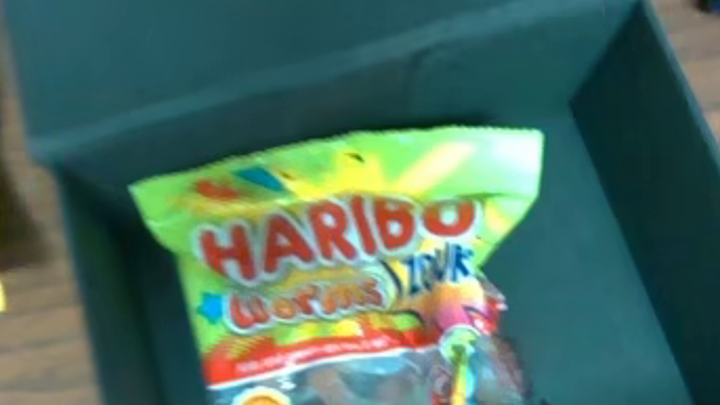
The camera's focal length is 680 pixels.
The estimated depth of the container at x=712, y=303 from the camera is 228 mm.
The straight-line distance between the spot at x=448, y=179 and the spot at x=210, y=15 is 97 mm.
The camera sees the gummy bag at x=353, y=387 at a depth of 235 mm.
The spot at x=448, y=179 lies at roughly 246 mm from the camera.
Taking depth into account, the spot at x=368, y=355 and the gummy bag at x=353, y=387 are 12 mm apart.
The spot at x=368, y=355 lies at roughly 236 mm from the camera.
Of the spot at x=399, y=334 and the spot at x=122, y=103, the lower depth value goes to the spot at x=122, y=103.
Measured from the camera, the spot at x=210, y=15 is 215 mm away.
